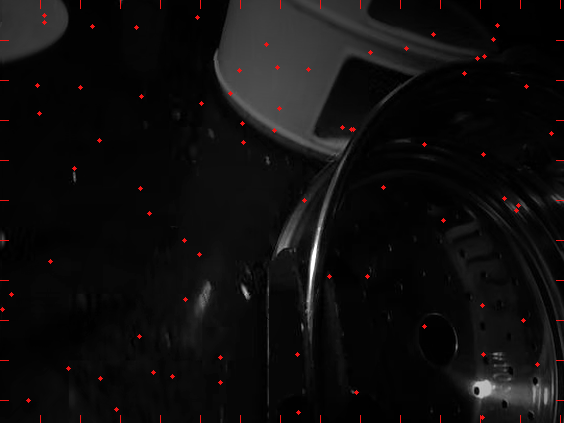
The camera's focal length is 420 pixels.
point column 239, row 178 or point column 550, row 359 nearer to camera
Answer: Point column 550, row 359.
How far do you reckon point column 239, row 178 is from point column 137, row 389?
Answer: 0.158 metres.
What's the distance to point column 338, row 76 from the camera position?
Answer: 0.286 metres.
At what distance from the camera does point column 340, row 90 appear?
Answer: 0.293 metres.
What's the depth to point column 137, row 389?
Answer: 0.178 metres.
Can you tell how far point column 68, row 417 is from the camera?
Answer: 0.161 metres.
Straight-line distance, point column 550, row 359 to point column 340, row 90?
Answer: 0.198 metres.
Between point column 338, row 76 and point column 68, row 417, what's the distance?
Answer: 0.243 metres.
